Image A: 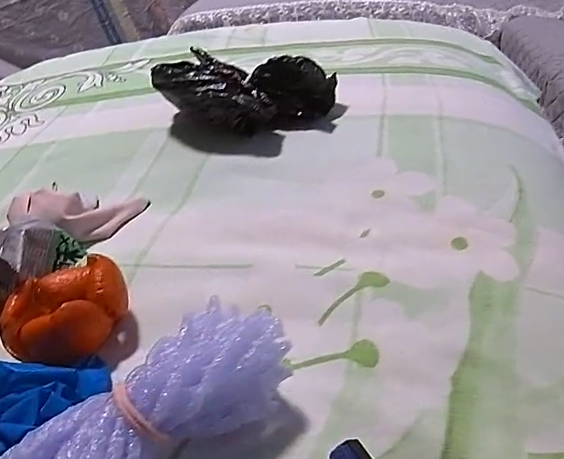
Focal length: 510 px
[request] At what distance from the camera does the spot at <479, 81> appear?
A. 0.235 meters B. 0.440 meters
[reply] B. 0.440 meters
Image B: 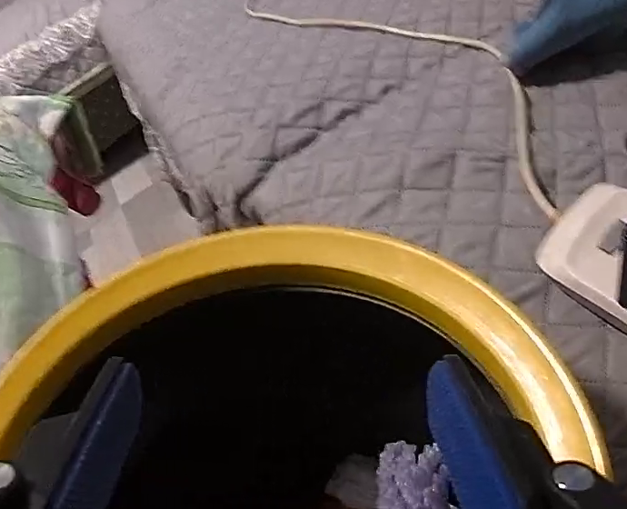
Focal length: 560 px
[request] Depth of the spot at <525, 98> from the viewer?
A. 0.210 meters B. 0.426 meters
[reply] B. 0.426 meters
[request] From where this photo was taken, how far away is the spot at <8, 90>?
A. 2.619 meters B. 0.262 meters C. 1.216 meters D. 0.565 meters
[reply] C. 1.216 meters
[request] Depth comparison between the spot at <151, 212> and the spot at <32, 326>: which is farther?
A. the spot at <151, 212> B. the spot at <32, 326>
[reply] A. the spot at <151, 212>
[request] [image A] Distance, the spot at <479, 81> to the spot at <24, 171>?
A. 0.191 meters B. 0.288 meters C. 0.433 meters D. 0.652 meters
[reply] C. 0.433 meters
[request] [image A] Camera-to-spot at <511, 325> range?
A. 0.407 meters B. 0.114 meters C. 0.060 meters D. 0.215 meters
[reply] D. 0.215 meters
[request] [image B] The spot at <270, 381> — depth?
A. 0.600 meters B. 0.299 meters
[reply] B. 0.299 meters
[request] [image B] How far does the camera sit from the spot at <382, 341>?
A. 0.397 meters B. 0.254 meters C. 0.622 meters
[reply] B. 0.254 meters
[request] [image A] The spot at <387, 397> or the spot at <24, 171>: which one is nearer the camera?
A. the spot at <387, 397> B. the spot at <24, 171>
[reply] A. the spot at <387, 397>
